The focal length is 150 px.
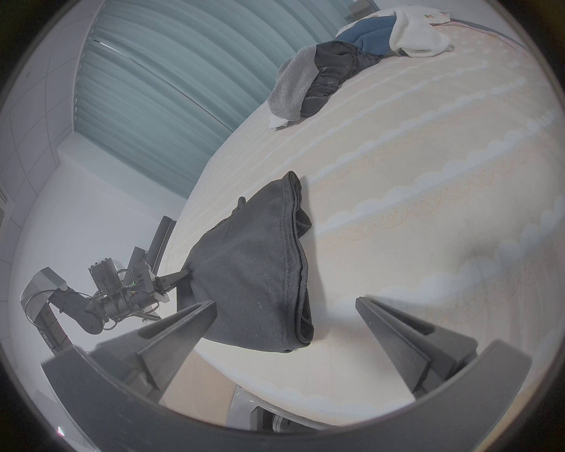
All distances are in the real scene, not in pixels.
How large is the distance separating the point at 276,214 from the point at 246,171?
25.6cm

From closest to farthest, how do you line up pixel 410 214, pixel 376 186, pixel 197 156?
pixel 410 214
pixel 376 186
pixel 197 156

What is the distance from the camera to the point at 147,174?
1895mm

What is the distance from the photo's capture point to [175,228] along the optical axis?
3.158ft

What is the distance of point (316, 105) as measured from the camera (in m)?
0.26

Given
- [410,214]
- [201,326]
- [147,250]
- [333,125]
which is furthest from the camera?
[147,250]

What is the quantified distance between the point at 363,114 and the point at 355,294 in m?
0.23

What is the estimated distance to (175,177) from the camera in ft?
6.58

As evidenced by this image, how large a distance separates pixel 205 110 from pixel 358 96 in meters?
1.72

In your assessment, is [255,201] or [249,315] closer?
[249,315]

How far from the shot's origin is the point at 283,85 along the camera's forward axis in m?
0.25

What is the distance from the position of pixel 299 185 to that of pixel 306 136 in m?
0.13

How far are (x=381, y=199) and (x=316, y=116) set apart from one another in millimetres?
246

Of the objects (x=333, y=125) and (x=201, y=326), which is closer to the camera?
(x=201, y=326)

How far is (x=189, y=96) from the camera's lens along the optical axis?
1.10 meters

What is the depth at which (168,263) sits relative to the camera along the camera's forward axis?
646 millimetres

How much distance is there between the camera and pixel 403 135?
12.0 cm

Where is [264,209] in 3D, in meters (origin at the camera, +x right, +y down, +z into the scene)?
(-0.024, -0.022, 0.199)

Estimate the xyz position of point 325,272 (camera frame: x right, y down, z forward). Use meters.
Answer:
(0.037, 0.039, 0.125)

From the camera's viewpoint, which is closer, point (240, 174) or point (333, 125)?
point (333, 125)

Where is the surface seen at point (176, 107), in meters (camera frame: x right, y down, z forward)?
(-1.138, -1.275, 1.173)

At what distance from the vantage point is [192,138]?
1.52m

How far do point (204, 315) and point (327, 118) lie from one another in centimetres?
32.0
